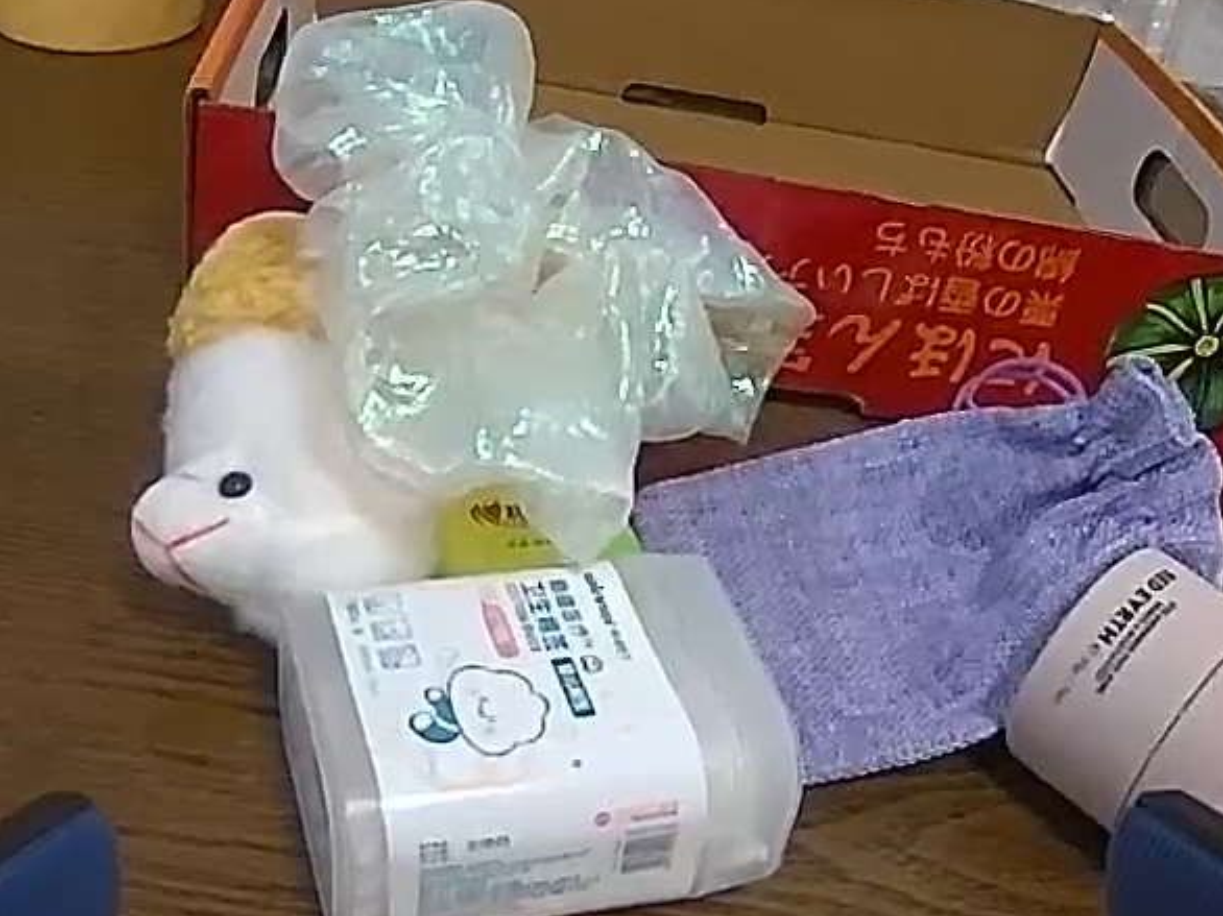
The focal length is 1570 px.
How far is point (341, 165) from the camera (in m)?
0.298
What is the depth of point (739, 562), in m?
0.366
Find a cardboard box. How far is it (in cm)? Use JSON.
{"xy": [1052, 259], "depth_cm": 41.1}
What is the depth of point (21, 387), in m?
0.383
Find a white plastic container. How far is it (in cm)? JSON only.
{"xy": [554, 739], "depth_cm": 25.7}
